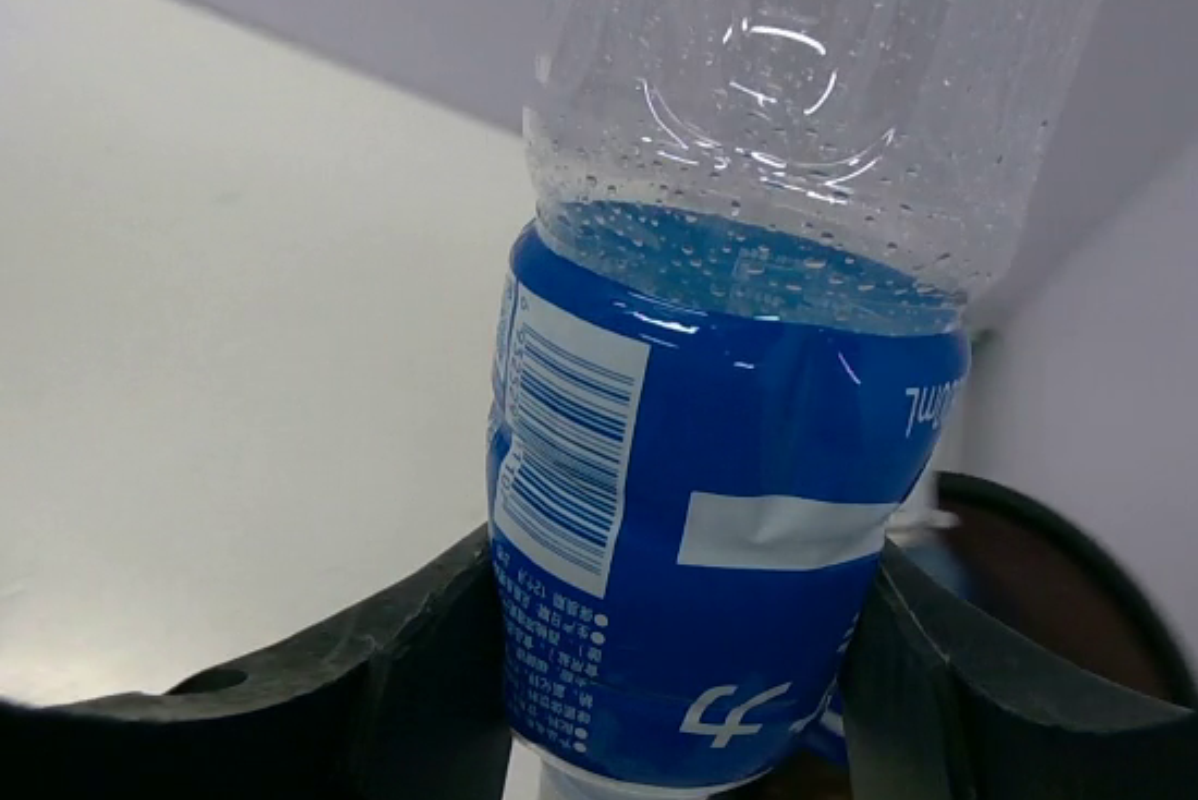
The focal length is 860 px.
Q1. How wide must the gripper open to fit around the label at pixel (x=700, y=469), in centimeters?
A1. around 5.0 cm

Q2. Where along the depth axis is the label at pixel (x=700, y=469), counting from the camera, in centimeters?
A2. around 9.2 cm

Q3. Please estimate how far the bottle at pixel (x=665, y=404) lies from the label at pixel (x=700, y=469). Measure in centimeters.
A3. around 0.8 cm

